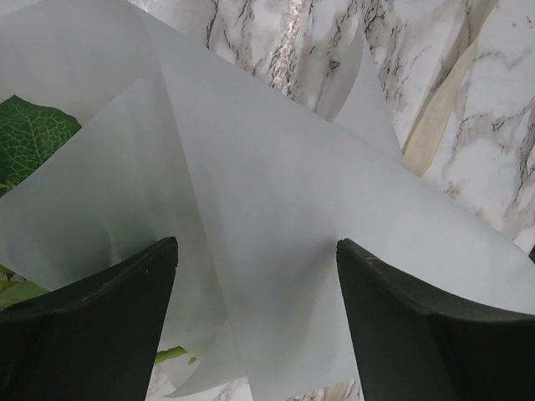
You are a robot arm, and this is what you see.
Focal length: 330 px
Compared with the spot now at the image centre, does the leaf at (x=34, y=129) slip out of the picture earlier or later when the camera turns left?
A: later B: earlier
A: later
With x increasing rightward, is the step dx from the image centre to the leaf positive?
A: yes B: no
B: no
